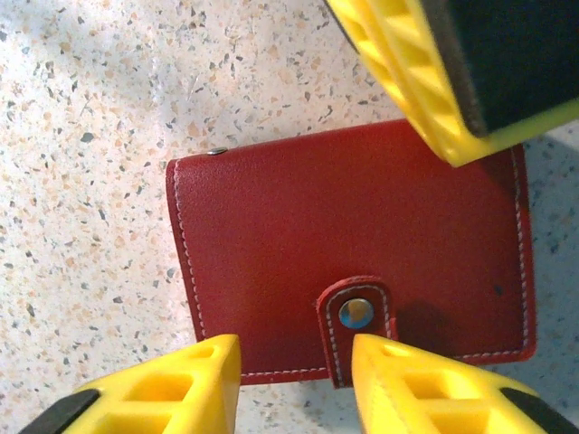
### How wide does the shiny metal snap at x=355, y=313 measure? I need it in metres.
0.010

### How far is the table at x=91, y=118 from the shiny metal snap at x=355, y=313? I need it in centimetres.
11.5

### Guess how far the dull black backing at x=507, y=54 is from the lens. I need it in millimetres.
43

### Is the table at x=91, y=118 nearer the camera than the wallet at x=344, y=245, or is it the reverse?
wallet

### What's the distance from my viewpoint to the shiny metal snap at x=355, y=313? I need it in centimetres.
10.4

